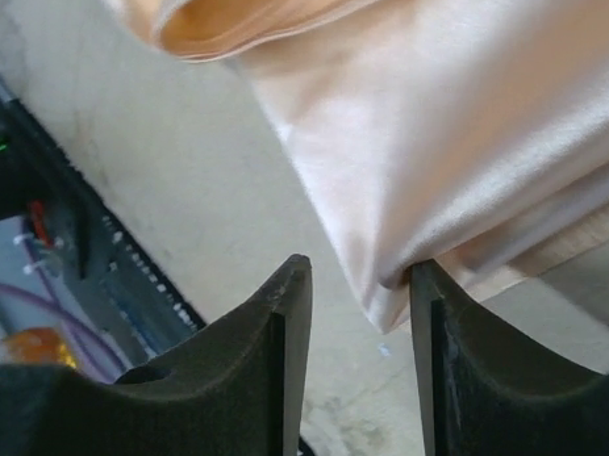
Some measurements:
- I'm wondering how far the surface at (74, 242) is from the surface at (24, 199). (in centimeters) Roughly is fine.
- about 7 centimeters
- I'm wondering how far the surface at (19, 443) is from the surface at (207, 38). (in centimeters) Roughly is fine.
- about 16 centimeters
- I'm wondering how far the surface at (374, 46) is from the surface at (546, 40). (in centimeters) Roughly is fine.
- about 5 centimeters
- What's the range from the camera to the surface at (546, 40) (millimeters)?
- about 117 millimeters
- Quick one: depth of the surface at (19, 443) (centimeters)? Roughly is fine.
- about 3 centimeters
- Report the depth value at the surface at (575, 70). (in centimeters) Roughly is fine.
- about 11 centimeters
